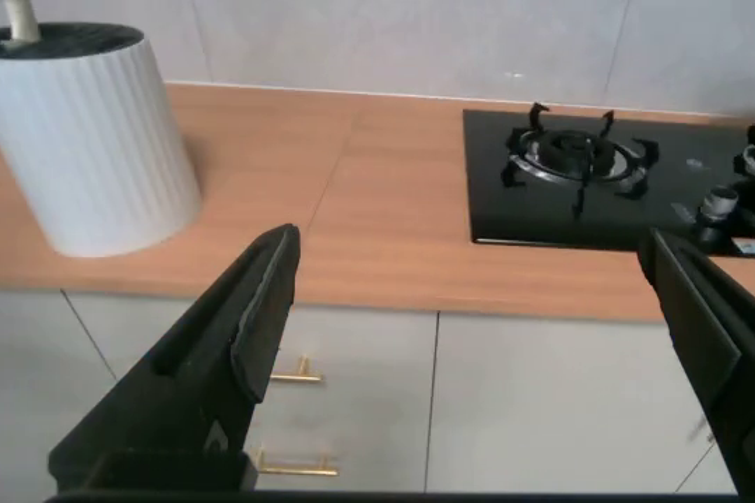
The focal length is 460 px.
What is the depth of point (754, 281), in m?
0.509
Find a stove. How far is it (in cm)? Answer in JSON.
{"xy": [582, 180], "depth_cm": 64.4}
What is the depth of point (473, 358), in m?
0.523
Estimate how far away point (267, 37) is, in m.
0.873
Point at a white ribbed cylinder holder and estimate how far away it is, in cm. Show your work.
Pixel: (87, 137)
Edges: (60, 57), (126, 251)
Size in pixels = √((126 − 60)² + (251 − 57)²) = 205 px
True size ≈ 19.1 cm
Distance from the camera = focal length × true size ÷ size in pixels = 460 × 19.1 ÷ 205 = 42.9 cm
